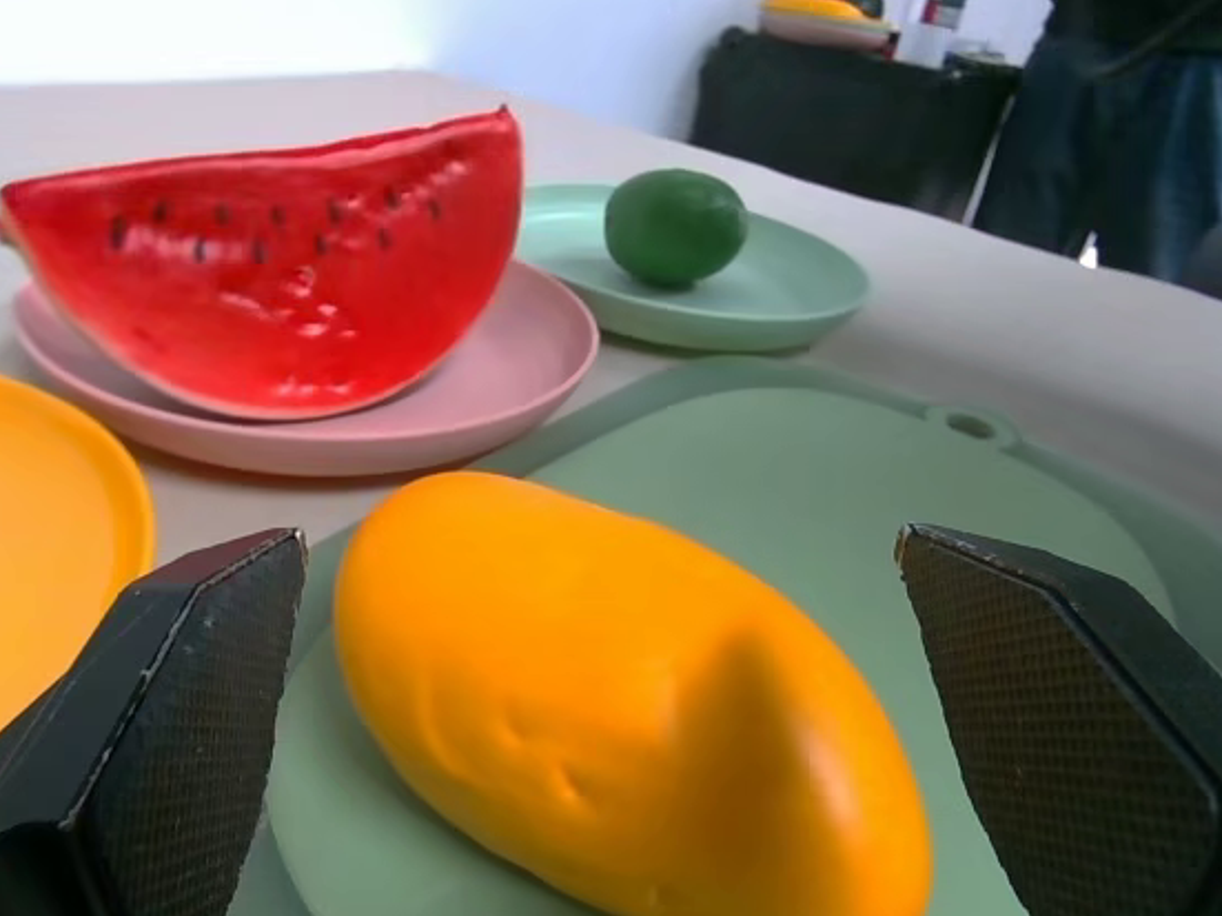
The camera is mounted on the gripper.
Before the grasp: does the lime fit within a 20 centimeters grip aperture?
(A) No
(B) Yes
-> B
